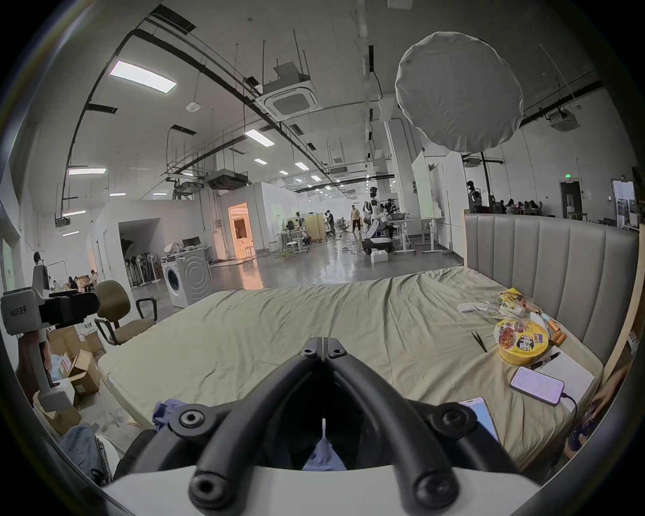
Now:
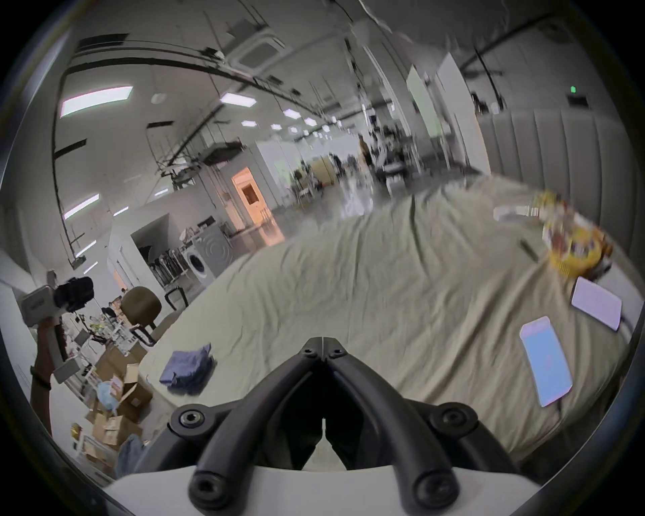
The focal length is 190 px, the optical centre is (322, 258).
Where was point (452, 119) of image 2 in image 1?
[445, 205]
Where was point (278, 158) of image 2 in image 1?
[276, 203]
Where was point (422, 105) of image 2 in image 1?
[420, 188]
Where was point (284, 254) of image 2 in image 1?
[264, 303]
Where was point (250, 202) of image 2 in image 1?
[238, 236]
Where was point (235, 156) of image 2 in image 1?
[239, 188]
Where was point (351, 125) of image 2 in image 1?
[351, 190]
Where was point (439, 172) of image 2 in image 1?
[422, 252]
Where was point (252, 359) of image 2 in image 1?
[224, 393]
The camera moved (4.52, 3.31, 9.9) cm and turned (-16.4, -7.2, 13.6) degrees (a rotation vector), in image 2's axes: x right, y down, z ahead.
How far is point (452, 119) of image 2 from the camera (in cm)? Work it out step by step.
Match in image 1: (445, 205)
Lens distortion: too large to triangulate
Depth ≈ 222.9 cm
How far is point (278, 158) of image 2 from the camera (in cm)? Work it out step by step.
Match in image 1: (276, 203)
Lens distortion: too large to triangulate
Depth ≈ 673.0 cm
